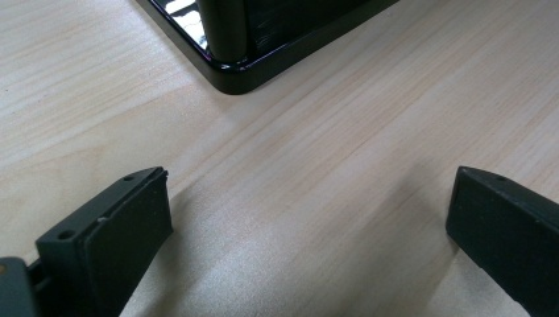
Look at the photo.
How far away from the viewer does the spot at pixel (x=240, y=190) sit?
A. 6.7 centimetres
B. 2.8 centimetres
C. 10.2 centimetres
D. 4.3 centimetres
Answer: C. 10.2 centimetres
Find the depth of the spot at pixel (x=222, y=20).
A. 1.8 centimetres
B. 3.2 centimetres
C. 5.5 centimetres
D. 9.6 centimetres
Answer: D. 9.6 centimetres
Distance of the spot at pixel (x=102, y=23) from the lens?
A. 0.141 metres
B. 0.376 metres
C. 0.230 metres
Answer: A. 0.141 metres
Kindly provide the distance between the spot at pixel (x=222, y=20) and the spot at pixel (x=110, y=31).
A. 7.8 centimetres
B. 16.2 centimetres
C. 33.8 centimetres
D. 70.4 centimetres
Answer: A. 7.8 centimetres
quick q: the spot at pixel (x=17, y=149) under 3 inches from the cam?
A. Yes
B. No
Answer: B. No
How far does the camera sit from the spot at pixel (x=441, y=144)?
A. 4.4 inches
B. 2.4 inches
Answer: A. 4.4 inches
